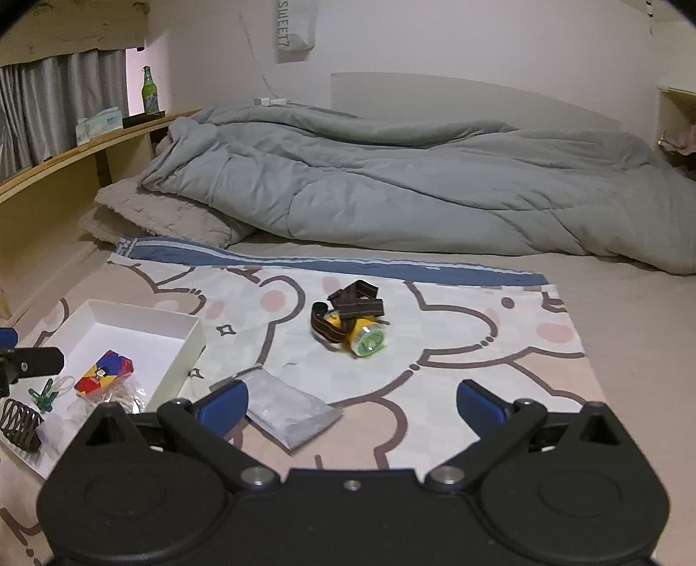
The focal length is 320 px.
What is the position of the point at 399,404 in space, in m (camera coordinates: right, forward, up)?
(0.052, 0.368, -0.118)

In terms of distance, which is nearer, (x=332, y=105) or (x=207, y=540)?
(x=207, y=540)

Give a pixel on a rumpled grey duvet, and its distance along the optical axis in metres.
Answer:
(392, 183), 0.699 metres

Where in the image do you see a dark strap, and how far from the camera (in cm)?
[353,320], 43.7 cm

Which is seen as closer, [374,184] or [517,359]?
[517,359]

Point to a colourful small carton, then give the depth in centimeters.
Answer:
(105, 372), 35.9 centimeters

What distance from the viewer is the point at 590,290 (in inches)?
21.59

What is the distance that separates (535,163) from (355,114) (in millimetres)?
633

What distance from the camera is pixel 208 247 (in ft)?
2.14

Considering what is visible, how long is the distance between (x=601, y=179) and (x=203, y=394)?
1043 mm

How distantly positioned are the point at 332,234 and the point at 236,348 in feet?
1.15

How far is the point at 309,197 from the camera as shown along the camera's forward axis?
697mm

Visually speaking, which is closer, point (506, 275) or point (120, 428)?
point (120, 428)

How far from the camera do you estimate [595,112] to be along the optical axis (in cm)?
81.3

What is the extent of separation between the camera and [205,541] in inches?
1.46

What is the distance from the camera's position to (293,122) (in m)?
0.83

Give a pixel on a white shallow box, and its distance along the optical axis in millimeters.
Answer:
(192, 344), 414 millimeters

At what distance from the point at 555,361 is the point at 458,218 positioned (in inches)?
14.91

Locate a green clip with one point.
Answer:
(44,396)

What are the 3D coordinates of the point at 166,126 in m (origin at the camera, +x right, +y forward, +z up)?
(-0.698, 0.926, 0.656)

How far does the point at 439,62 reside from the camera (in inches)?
34.15

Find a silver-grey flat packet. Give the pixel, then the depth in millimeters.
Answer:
(292, 409), 341 millimeters

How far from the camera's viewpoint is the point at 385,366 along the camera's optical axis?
421mm
